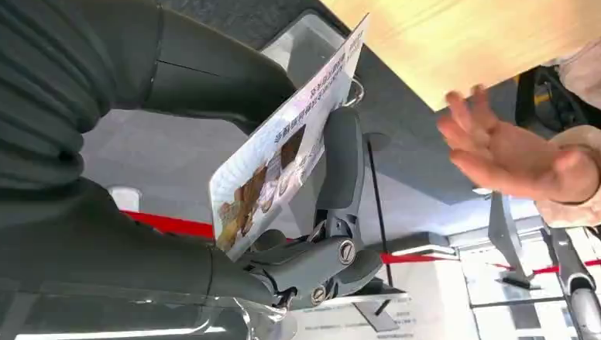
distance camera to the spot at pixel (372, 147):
2.39 m
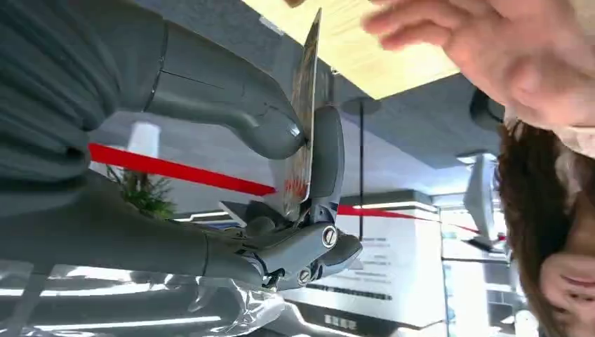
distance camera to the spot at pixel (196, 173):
1.01 m
